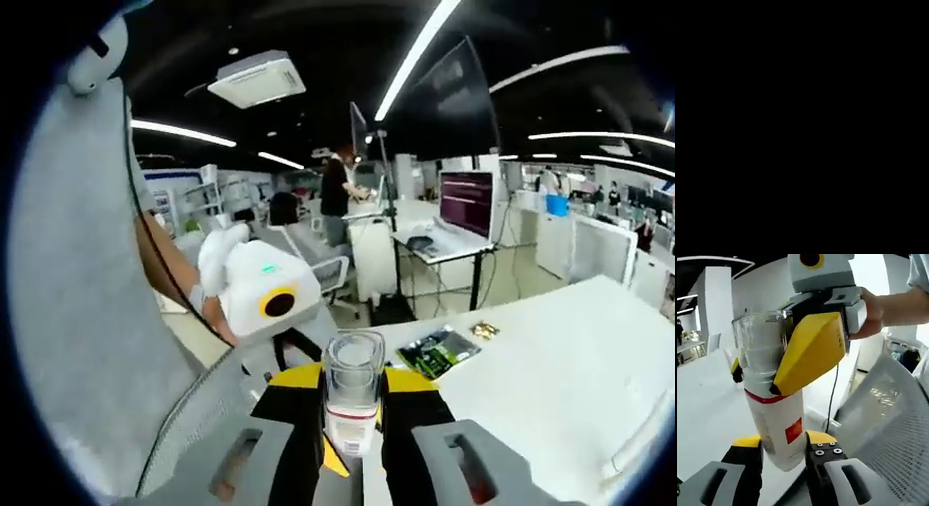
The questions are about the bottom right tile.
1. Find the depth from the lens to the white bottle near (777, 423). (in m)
approx. 0.07m
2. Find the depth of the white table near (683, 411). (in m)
approx. 0.29m
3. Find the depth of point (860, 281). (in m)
approx. 1.61m
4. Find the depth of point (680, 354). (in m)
approx. 2.29m
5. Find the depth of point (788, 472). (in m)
approx. 0.20m
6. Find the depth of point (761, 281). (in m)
approx. 2.28m
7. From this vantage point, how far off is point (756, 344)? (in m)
approx. 0.05m
